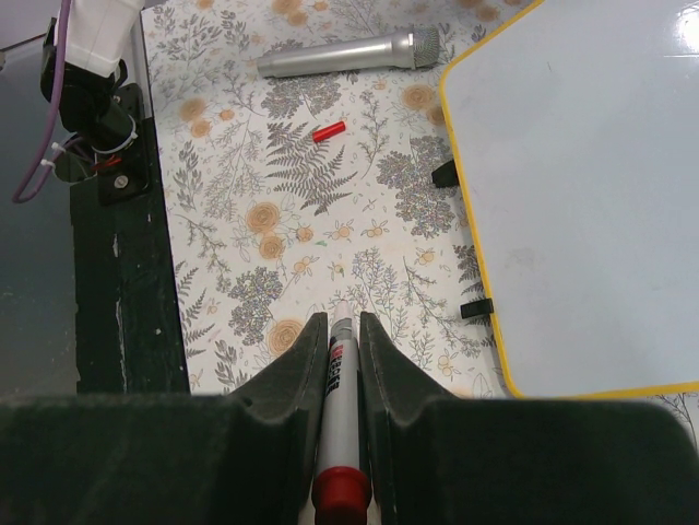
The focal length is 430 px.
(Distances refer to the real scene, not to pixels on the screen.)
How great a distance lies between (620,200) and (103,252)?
53.9 cm

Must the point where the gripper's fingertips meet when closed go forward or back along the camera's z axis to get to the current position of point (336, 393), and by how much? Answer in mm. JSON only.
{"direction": "back", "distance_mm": 49}

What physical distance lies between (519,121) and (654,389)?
0.821ft

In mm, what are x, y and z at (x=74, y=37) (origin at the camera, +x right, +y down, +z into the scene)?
(-274, -229, 423)

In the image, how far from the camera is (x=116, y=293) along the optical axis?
487 millimetres

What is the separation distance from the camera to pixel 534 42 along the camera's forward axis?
40.4cm

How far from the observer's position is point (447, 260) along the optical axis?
17.02 inches

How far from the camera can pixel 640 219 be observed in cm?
30.7

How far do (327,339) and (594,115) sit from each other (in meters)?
0.34

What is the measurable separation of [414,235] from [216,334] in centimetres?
23.0

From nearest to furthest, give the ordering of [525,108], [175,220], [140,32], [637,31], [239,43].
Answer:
[637,31] < [525,108] < [175,220] < [239,43] < [140,32]

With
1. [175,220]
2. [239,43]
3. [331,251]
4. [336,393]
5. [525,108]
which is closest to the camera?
[336,393]

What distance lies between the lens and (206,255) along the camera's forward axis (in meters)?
0.48

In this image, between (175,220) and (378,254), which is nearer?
(378,254)

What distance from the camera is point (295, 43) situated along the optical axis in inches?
23.52

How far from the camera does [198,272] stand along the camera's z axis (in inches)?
18.80

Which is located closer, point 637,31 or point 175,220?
point 637,31

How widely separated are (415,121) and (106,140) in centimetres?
38.6

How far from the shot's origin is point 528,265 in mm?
359

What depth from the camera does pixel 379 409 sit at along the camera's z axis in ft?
0.24

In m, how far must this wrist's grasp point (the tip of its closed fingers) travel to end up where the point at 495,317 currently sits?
0.26

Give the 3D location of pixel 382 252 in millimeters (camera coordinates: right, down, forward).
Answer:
(34, -16, 448)

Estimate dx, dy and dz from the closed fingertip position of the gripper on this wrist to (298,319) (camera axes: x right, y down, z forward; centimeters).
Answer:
(-5.0, 3.4, 28.6)

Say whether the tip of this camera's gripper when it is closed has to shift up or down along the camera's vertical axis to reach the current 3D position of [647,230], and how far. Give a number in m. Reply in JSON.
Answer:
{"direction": "up", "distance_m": 0.045}

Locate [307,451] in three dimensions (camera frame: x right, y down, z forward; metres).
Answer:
(-0.007, 0.032, 0.074)

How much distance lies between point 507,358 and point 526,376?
0.02 m
